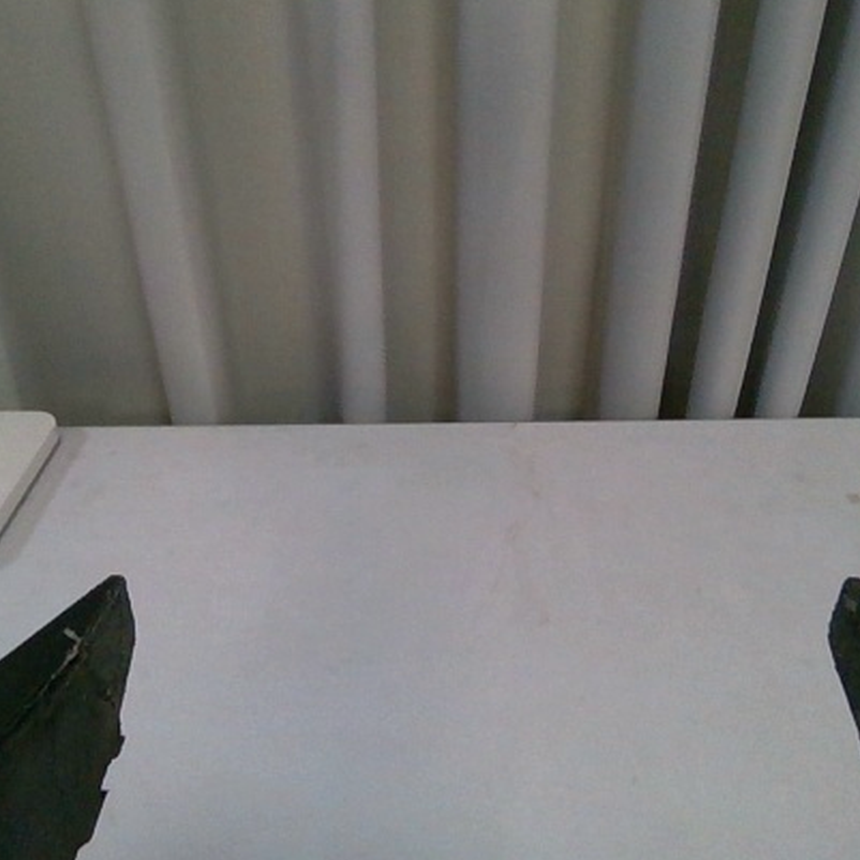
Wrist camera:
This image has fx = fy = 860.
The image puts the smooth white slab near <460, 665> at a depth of 41 centimetres.
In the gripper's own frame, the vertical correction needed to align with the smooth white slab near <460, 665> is 24 centimetres down.
